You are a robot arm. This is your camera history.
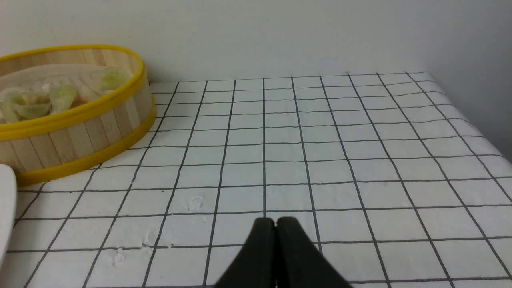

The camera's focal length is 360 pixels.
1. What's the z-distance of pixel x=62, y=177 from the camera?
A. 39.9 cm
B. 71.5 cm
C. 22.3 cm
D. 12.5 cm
A. 39.9 cm
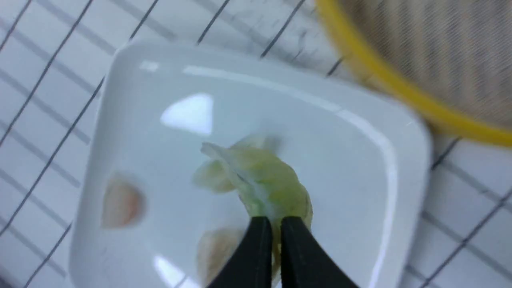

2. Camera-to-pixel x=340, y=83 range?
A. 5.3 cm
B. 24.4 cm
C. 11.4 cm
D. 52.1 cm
B. 24.4 cm
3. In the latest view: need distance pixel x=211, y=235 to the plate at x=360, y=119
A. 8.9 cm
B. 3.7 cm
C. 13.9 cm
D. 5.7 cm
C. 13.9 cm
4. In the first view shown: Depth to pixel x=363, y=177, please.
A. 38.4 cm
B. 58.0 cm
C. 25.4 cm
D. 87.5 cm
A. 38.4 cm
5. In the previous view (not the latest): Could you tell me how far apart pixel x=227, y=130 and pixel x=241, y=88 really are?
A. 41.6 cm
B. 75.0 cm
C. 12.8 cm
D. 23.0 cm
C. 12.8 cm
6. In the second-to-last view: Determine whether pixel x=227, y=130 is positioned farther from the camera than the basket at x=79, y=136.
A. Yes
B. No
A. Yes
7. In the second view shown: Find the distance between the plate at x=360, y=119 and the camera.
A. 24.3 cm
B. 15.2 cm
A. 24.3 cm
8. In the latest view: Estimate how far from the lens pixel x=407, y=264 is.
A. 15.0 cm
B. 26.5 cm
B. 26.5 cm
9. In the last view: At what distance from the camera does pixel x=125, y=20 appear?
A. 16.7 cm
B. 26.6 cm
B. 26.6 cm
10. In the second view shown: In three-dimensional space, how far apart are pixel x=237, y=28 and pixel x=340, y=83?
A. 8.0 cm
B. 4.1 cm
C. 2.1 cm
A. 8.0 cm
